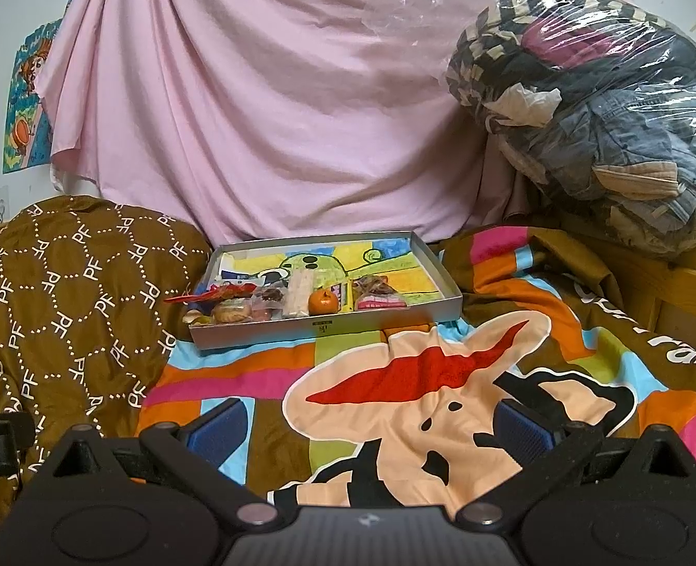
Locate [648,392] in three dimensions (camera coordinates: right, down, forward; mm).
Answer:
(261, 92, 250)

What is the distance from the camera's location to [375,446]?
1.152ft

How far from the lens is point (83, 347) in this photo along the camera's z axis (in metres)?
0.382

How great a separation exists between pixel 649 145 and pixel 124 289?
69.8cm

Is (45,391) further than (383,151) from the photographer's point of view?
No

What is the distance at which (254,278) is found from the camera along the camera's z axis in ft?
1.982

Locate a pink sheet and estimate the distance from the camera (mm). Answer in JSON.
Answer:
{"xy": [264, 105], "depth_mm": 633}

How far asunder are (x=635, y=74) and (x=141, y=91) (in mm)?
782

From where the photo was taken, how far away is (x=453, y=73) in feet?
1.696

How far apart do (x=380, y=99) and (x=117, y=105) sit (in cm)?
50.3

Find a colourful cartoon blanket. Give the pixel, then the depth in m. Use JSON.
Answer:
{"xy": [420, 380], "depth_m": 0.407}

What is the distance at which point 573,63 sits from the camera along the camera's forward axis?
382 mm

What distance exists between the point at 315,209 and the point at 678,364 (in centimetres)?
59.1

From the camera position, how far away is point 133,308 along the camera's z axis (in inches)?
17.76

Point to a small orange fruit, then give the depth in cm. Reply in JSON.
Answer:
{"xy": [324, 302], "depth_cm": 46.2}

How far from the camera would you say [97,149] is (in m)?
0.586

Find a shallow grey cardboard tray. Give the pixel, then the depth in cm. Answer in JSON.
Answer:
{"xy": [316, 331], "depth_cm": 46.2}

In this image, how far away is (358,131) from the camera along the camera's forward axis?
26.33 inches

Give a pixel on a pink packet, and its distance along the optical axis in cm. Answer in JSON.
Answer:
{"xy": [381, 303], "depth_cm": 47.1}

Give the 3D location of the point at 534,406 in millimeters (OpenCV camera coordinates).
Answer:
(160, 105, 291)

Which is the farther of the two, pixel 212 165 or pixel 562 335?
pixel 212 165

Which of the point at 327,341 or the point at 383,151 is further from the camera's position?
the point at 383,151

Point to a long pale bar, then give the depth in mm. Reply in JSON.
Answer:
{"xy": [299, 291], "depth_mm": 506}
